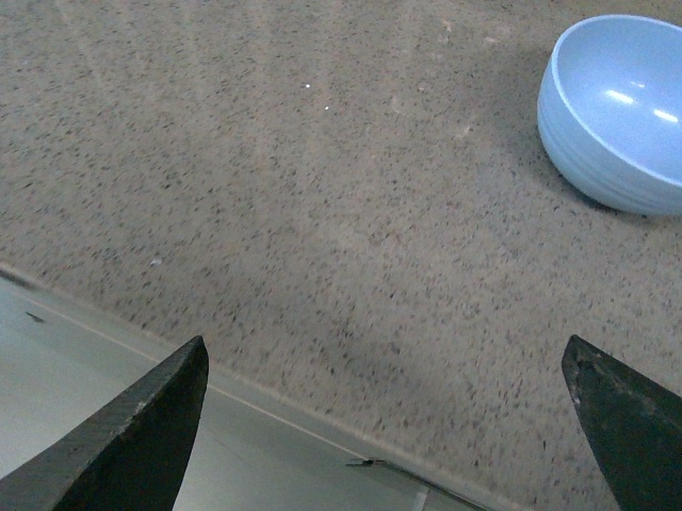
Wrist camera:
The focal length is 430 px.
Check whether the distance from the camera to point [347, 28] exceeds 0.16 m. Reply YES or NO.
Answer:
YES
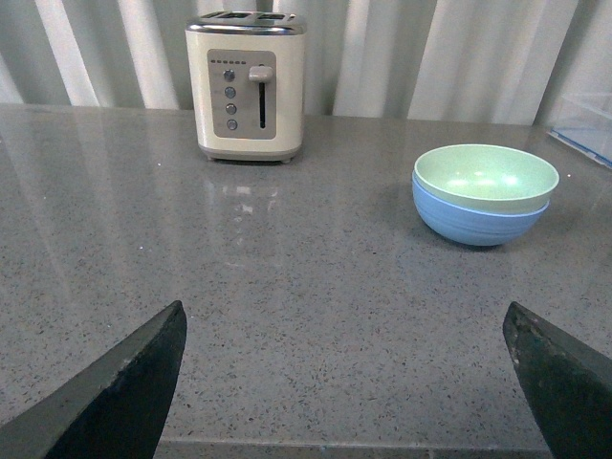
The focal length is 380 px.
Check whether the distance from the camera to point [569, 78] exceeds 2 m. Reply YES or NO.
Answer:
NO
